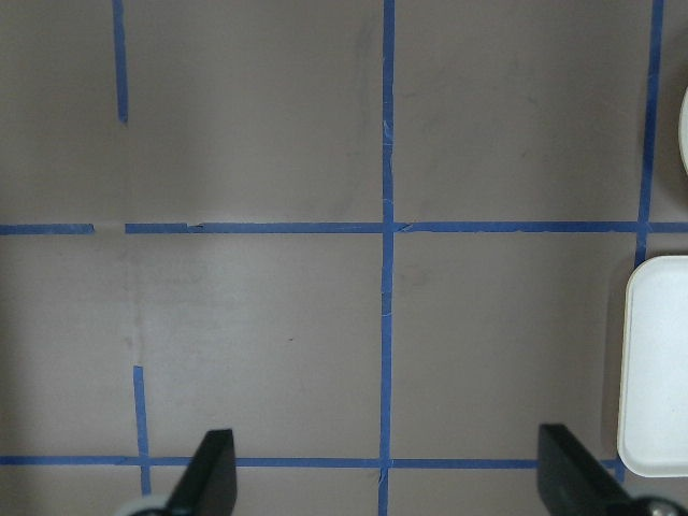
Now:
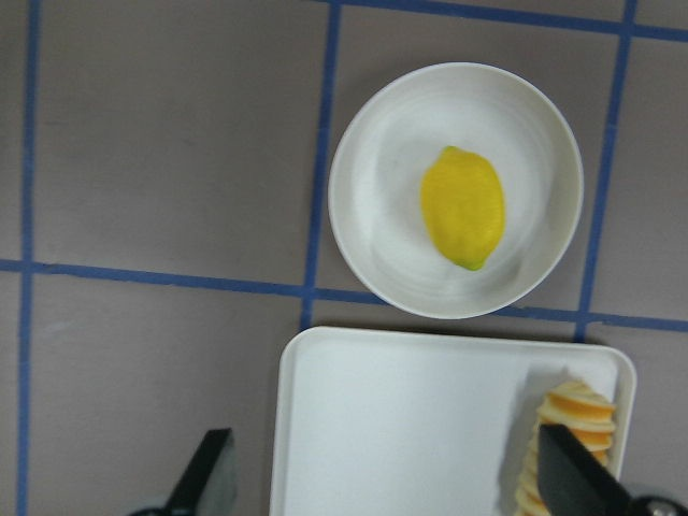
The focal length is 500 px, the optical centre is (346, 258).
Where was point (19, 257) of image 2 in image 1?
[382, 220]
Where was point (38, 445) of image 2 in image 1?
[397, 389]
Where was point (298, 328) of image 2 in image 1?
[634, 260]
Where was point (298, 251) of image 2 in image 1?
[632, 189]
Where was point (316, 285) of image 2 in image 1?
[650, 220]
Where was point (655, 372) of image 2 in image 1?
out of view
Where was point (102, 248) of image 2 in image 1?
[456, 204]
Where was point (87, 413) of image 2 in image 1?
[442, 356]
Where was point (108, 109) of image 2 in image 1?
[460, 78]
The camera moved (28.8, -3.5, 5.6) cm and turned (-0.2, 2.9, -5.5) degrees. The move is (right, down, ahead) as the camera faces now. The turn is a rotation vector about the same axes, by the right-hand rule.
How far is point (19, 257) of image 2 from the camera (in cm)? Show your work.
In image 1: (382, 220)
Lens distortion: small
With the camera's turn undone = (382, 220) rotated by (0.2, -2.9, 5.5) degrees = (360, 221)
Shift in x = 360 - 19 = 341 px
Pixels from centre = 360 - 346 = 14 px
Depth = (focal length × move right - pixels from centre × move ahead) / shift = (500 × 28.8 - 14 × 5.6) / 341 = (14400 - 78.4) / 341 = 14321.6 / 341 = 42.0 cm
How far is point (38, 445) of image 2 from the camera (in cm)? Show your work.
In image 1: (397, 389)
Lens distortion: small
With the camera's turn undone = (397, 389) rotated by (0.2, -2.9, 5.5) degrees = (359, 390)
Shift in x = 359 - 38 = 321 px
Pixels from centre = 359 - 346 = 13 px
Depth = (focal length × move right - pixels from centre × move ahead) / shift = (500 × 28.8 - 13 × 5.6) / 321 = (14400 - 72.8) / 321 = 14327.2 / 321 = 44.6 cm
